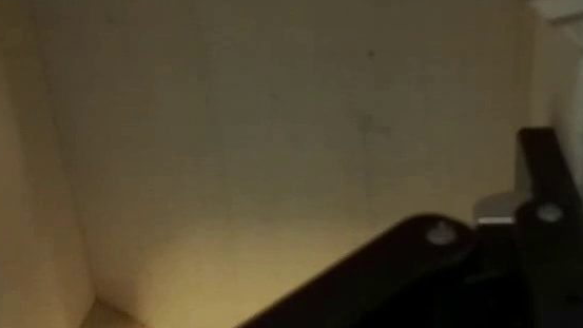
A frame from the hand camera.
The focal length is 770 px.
Is the point at (82, 122) less than 140 mm out from the lens?
No.
How far is the point at (512, 227) from where the picture was taken? Answer in a sentence.
The depth is 122 mm.
Tell me the distance from the viewpoint to the point at (355, 3). Answer in a sentence.
The point at (355, 3) sits about 187 mm away.
Estimate depth: the point at (88, 326). Tell me briefly.
Estimated at 236 mm.
